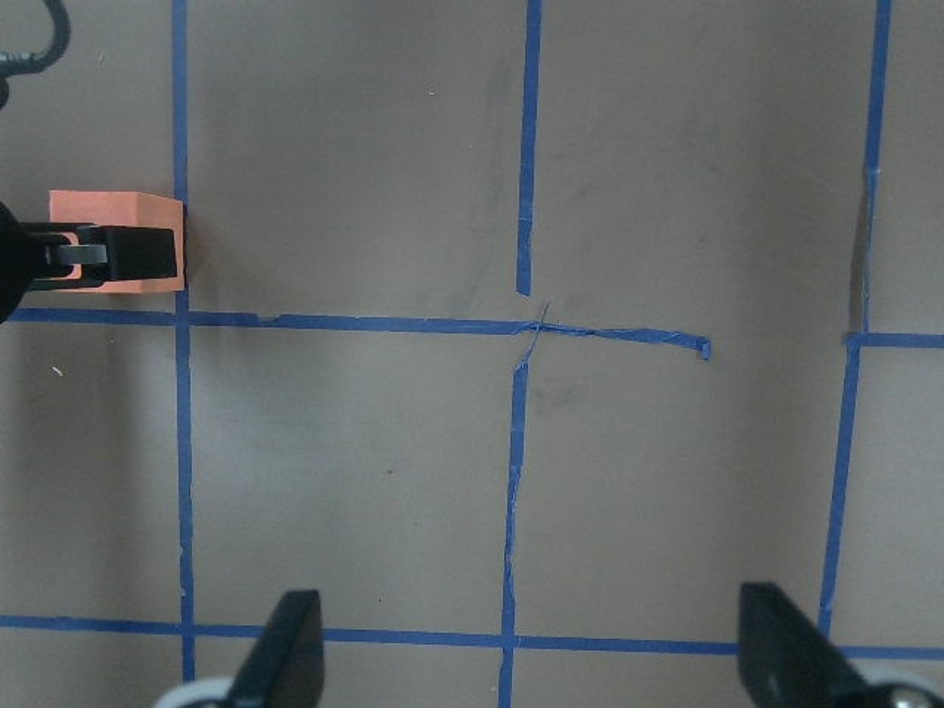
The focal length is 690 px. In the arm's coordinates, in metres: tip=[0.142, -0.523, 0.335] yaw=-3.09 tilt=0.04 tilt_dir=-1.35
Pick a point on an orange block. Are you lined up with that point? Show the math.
Orange block: pixel (96, 207)
Where the gripper would land: (499, 408)
Error right in the image ~ -0.250 m
Error up in the image ~ 0.140 m
Image right, in the arm's axes = (cos(yaw), sin(yaw)) = (cos(-3.09), sin(-3.09)) = (-0.999, -0.052)
Image up, in the arm's axes = (-sin(yaw), cos(yaw)) = (0.052, -0.999)
Move = error right * image right + error up * image up = -0.250 * (-0.999, -0.052) + 0.140 * (0.052, -0.999) = (0.257, -0.127) m
Target = tip + move = (0.142, -0.523) + (0.257, -0.127) = (0.399, -0.650) m
Distance to move = sqrt(0.257**2 + (-0.127)**2) = 0.287 m
Lined up (within 0.02 m)? 0.287 >= 0.02, so no
